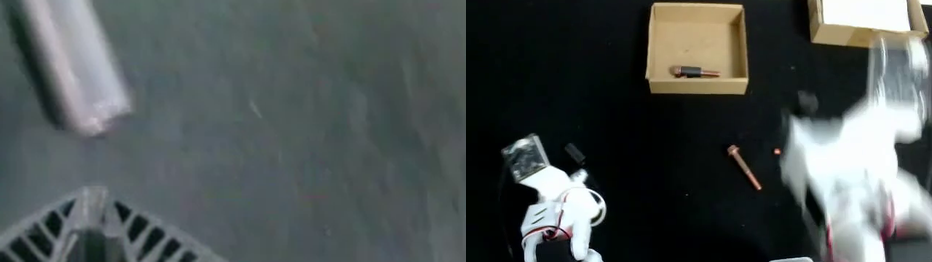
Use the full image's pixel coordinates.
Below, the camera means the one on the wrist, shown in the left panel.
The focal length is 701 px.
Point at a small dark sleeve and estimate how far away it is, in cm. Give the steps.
Pixel: (74, 50)
Endpoints: (38, 66), (105, 38)
Span in the image = sqrt((105 - 38)^2 + (66 - 38)^2) = 73 px
Real span: about 1.6 cm
Depth = focal length * real span / span in the image = 701 * 1.6 / 73 = 15.4 cm
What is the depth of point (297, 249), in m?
0.170
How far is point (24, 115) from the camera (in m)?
0.158
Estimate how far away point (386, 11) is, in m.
0.197
